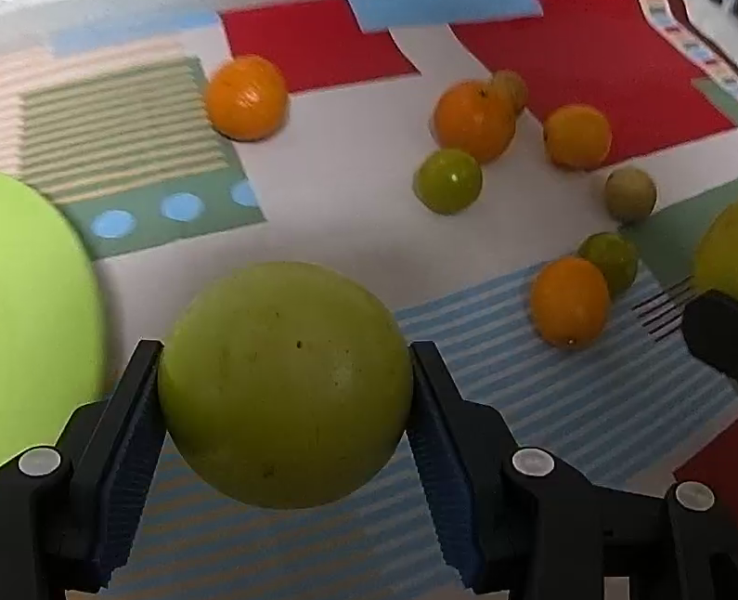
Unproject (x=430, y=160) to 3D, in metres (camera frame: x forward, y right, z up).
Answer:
(0.243, 0.027, 0.060)

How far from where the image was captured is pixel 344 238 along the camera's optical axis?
0.782 ft

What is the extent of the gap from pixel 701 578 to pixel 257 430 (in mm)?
70

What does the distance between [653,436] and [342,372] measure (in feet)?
0.541

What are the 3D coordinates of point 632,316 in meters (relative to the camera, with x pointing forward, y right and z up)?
(0.234, 0.117, -0.011)

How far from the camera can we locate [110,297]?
0.204m

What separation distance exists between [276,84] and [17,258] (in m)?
0.141

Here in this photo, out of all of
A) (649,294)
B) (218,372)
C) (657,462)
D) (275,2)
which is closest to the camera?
(218,372)

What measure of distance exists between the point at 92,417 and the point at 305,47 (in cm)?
28.3

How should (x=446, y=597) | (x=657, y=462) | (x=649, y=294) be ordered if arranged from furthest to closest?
(x=649, y=294) → (x=657, y=462) → (x=446, y=597)

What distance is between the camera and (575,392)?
0.685 ft

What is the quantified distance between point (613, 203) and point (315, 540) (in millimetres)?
203

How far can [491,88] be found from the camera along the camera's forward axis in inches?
10.27

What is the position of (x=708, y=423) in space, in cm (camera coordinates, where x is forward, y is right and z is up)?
(20.5, 14.3, -5.6)

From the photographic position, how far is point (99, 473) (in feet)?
0.242

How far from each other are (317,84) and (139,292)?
0.530 ft

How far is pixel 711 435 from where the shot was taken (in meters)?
0.202

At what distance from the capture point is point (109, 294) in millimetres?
205

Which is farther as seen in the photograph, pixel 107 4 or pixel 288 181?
pixel 107 4

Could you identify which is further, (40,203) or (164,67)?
(164,67)

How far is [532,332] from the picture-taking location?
223 mm

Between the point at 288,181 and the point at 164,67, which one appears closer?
the point at 288,181

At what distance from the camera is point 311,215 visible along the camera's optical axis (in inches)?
9.60
